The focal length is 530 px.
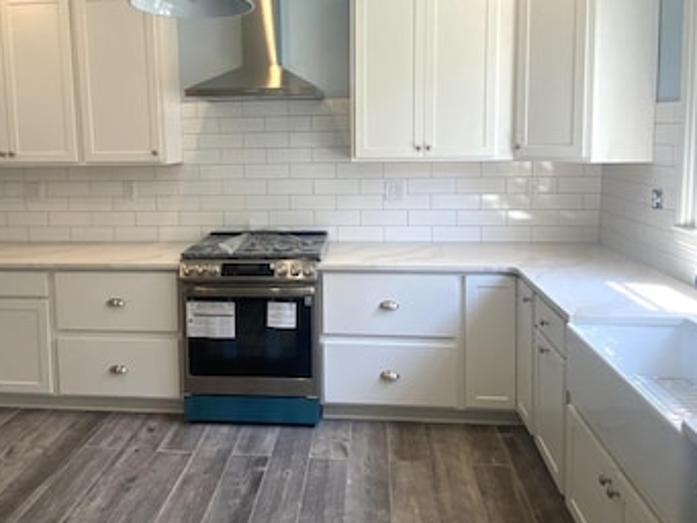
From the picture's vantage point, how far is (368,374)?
2889 mm

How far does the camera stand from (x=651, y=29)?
2463 millimetres

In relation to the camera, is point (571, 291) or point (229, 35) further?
point (229, 35)

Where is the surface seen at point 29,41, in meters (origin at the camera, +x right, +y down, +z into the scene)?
(-1.83, -1.26, 2.75)

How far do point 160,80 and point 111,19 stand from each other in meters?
0.43

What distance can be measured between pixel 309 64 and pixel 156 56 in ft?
2.95

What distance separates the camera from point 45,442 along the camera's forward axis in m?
2.77

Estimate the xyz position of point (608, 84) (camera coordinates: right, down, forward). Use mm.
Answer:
(1230, -859, 2513)

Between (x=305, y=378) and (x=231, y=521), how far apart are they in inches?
30.3

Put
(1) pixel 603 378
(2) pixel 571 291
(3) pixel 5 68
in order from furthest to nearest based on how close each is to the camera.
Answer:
1. (3) pixel 5 68
2. (2) pixel 571 291
3. (1) pixel 603 378

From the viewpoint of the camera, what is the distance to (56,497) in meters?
2.37

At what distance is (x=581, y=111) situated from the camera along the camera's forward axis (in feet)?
8.30

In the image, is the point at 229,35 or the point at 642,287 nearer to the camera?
the point at 642,287

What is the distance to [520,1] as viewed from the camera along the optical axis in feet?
8.64

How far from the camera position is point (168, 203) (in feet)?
10.7

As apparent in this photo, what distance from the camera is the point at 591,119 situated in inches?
99.6

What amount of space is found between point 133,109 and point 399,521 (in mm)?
2421

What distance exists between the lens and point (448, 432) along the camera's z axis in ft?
9.60

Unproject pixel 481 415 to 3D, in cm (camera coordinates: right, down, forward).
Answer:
(68, 77, 300)

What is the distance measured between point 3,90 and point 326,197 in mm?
1993

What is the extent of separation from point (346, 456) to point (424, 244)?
124 cm

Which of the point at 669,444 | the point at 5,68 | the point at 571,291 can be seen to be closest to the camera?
the point at 669,444
